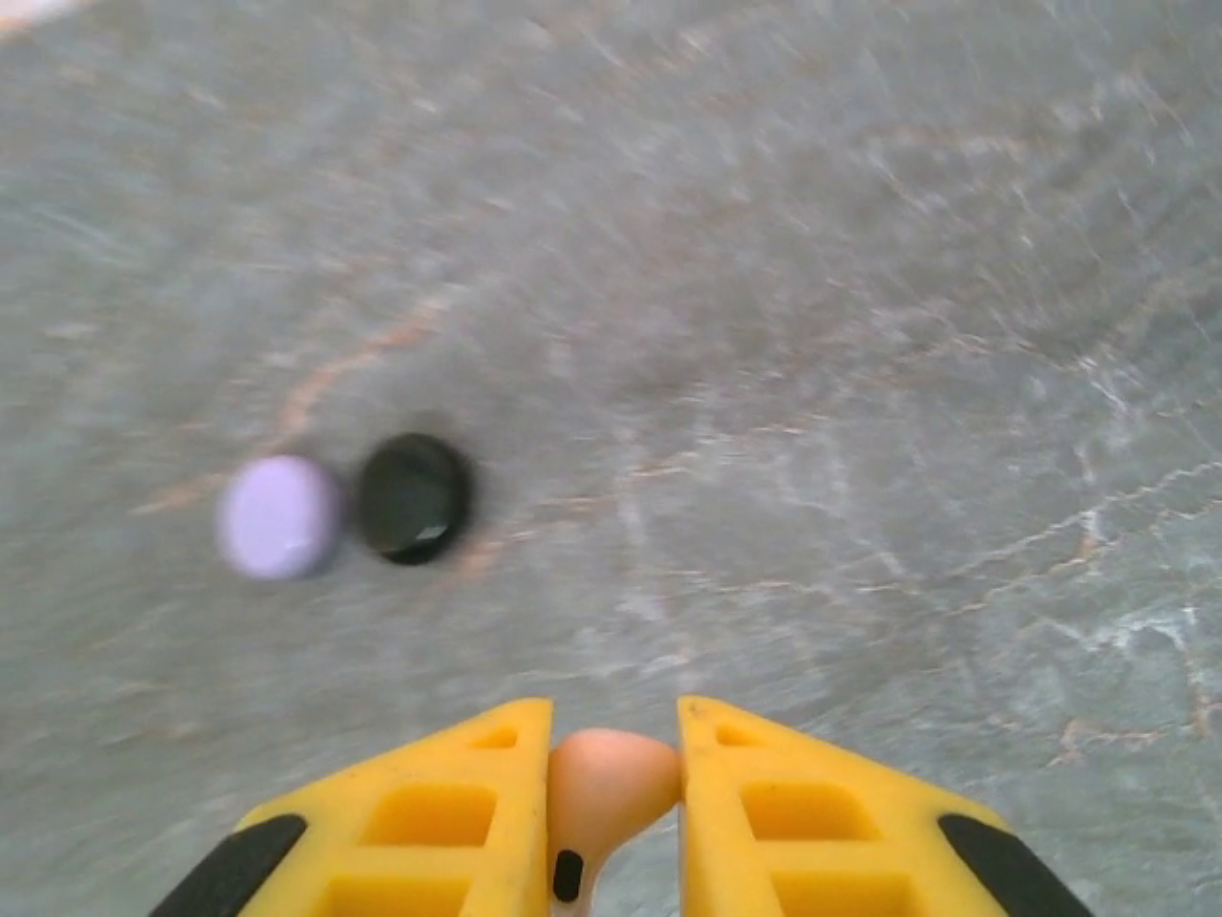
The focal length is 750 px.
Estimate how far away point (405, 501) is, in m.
0.267
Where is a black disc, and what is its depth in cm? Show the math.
Position in the image: (413, 488)
Opposite edges: (384, 556), (441, 442)
Span in pixels = sqrt((441 - 384)**2 + (556 - 442)**2) = 127 px
Real span ~ 4.6 cm
Distance from the camera = focal length * real span / span in pixels = 750 * 4.6 / 127 = 27.2 cm
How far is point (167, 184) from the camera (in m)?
0.383
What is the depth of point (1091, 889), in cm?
19.1
